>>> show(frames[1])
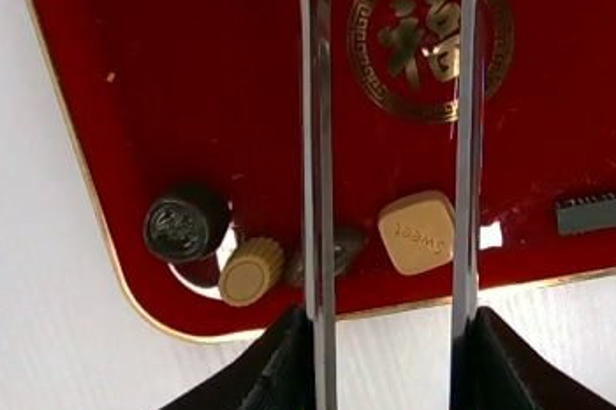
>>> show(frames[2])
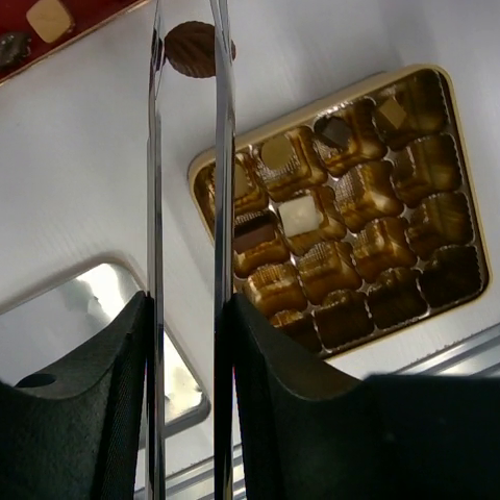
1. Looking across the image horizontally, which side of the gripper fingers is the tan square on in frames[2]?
left
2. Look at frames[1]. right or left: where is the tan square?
right
